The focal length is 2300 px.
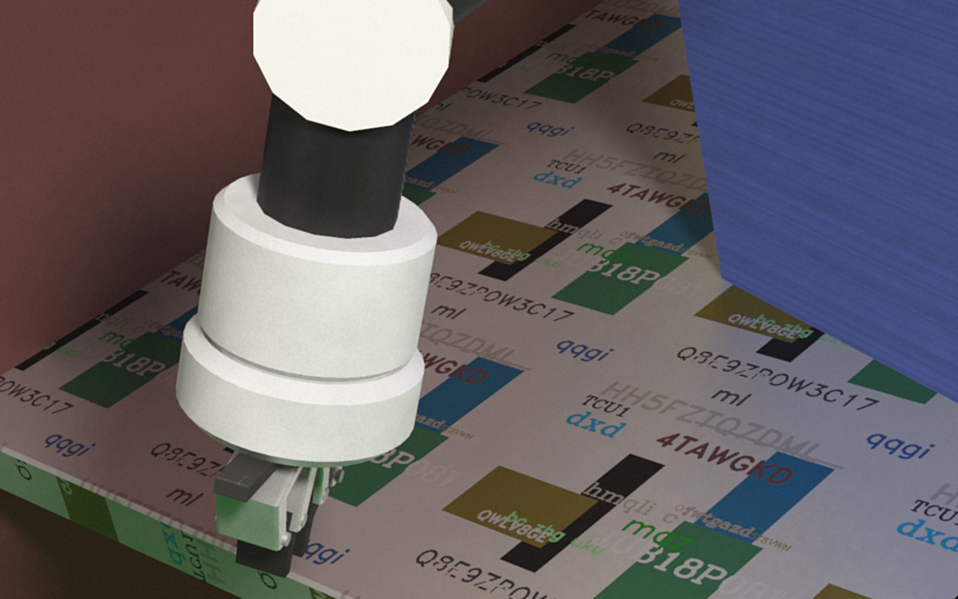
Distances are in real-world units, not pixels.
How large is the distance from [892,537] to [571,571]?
0.130 meters

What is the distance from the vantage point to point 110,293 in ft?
4.004

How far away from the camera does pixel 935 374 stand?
0.999m

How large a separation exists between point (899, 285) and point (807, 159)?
2.77 inches

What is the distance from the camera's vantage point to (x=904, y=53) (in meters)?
0.923

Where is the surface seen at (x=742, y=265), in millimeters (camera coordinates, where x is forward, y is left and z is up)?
(1104, -126, 16)

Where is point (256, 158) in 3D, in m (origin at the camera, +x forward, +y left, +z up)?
(1.275, 0.123, 0.078)

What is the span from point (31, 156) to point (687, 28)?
0.343 meters

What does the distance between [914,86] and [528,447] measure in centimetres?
23.8

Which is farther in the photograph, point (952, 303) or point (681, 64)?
point (681, 64)

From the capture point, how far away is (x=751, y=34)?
3.327 feet

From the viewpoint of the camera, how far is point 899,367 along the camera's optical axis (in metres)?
1.022

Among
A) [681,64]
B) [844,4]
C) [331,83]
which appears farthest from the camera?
[681,64]

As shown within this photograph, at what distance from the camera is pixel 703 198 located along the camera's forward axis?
120.2cm

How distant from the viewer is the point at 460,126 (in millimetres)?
1338

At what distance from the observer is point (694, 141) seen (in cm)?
126.2

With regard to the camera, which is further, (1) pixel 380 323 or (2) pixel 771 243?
(2) pixel 771 243

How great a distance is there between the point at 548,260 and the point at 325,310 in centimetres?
48.0

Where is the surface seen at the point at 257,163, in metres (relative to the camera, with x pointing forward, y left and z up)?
(1.276, 0.123, 0.075)

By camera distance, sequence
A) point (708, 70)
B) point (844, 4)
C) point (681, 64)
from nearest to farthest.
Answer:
point (844, 4) → point (708, 70) → point (681, 64)

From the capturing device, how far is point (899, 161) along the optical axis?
3.139 ft

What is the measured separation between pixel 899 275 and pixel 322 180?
370 millimetres
